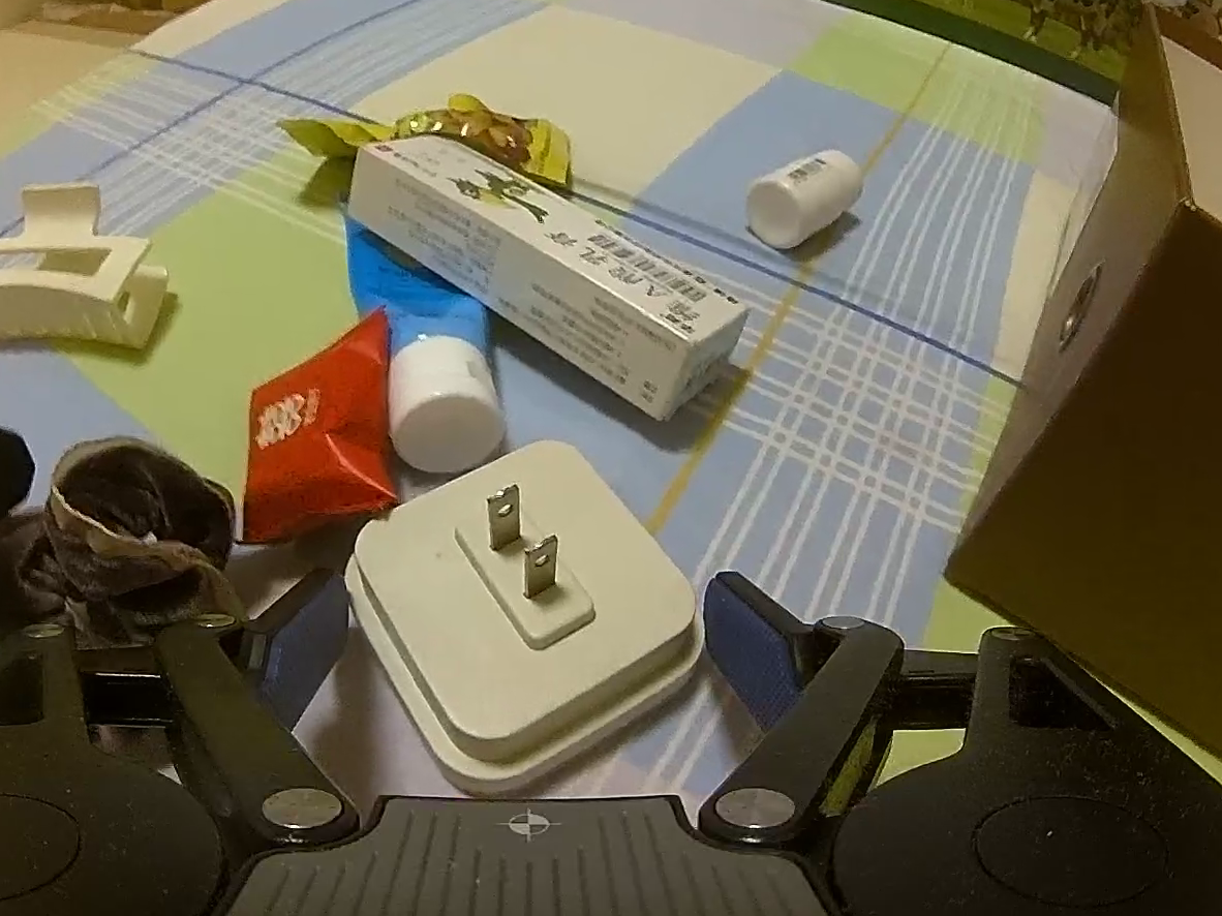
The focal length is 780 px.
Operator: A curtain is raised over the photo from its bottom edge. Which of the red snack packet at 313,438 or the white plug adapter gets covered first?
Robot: the white plug adapter
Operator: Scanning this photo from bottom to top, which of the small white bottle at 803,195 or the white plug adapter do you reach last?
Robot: the small white bottle
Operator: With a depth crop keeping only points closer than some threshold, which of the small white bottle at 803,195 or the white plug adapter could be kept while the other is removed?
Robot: the white plug adapter
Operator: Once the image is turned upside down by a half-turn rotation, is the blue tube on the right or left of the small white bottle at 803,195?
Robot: right
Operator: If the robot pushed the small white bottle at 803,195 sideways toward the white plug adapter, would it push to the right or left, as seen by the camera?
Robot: left
